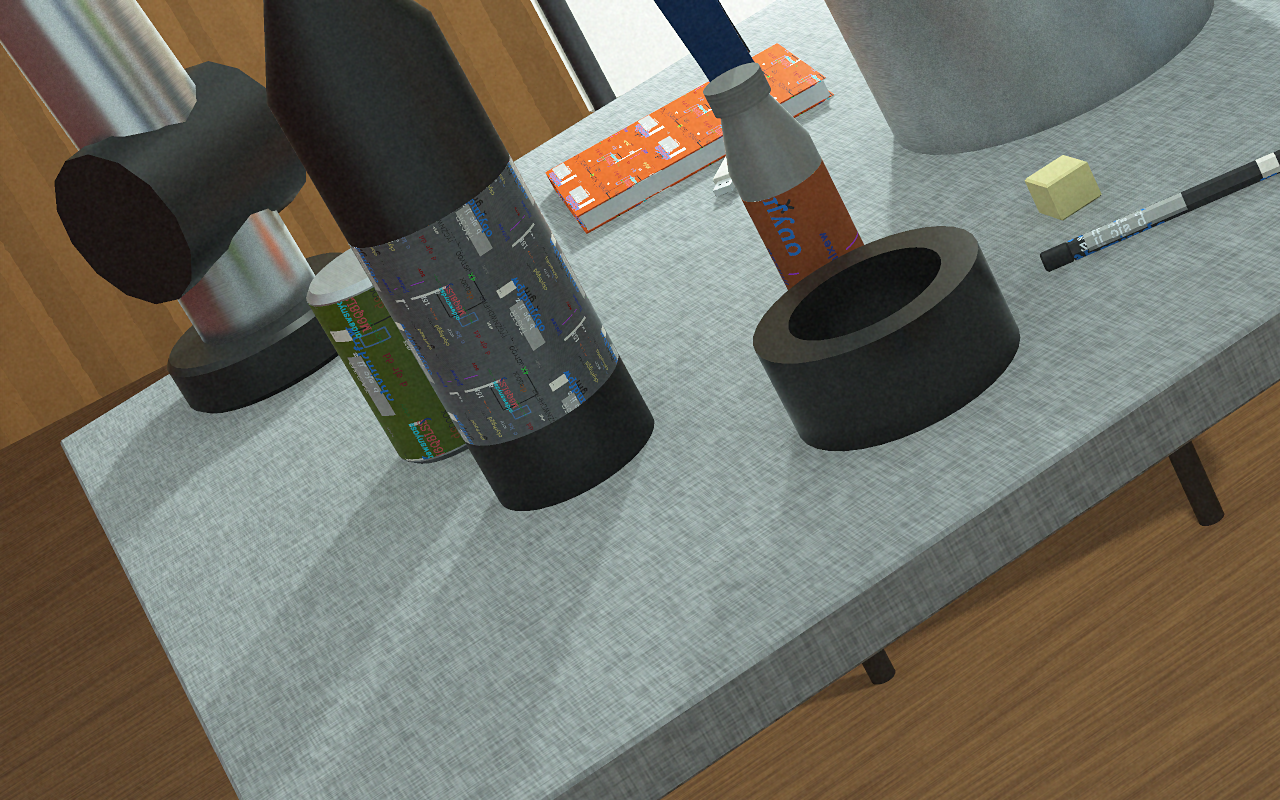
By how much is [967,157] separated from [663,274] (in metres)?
0.19

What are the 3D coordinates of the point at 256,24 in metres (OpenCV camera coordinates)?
(-0.714, -0.699, 4.639)

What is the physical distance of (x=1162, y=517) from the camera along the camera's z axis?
2645mm

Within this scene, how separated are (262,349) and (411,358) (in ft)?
0.88

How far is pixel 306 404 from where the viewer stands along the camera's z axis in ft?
4.98

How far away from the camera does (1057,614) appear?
2578 millimetres

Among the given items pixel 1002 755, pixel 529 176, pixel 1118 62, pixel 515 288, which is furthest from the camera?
pixel 1002 755

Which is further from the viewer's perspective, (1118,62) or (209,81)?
(209,81)

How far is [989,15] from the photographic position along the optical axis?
130.6 centimetres

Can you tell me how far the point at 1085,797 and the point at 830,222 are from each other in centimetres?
121.9

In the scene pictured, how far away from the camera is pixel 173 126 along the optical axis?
5.018 feet

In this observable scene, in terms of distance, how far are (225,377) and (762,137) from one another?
50.1 cm

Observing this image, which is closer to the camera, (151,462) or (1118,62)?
(1118,62)

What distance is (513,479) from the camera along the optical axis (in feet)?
3.98

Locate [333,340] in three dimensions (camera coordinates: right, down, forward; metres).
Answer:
(-0.162, -0.031, 1.318)

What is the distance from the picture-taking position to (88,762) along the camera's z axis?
11.198 feet

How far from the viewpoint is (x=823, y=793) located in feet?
8.20
